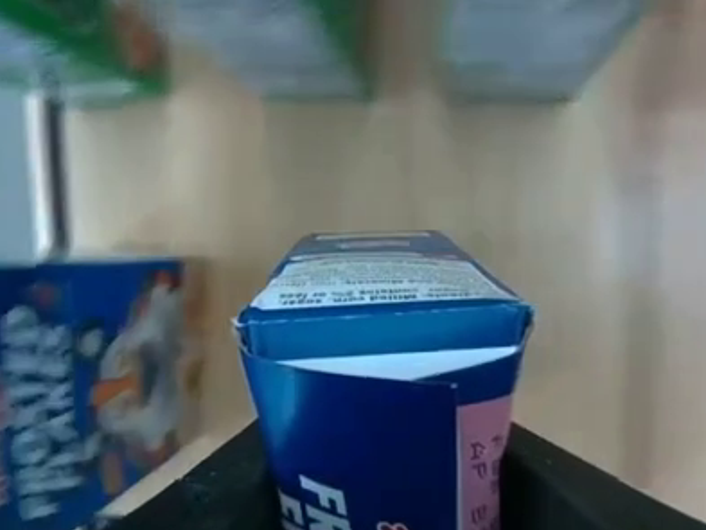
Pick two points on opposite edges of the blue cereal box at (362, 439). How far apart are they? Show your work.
Physical size ~ 3.1 cm
Endpoints: (266, 439), (505, 439)
Size in the image = 505 - 266 = 239 px
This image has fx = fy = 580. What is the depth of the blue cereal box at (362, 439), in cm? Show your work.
Distance = focal length * physical size / size in the image = 580 * 3.1 / 239 = 7.5 cm
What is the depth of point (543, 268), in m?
0.197
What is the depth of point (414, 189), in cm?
20.3
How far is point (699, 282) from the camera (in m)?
0.225
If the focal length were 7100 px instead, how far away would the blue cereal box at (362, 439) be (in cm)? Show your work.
Distance = focal length * physical size / size in the image = 7100 * 3.1 / 239 = 92.1 cm
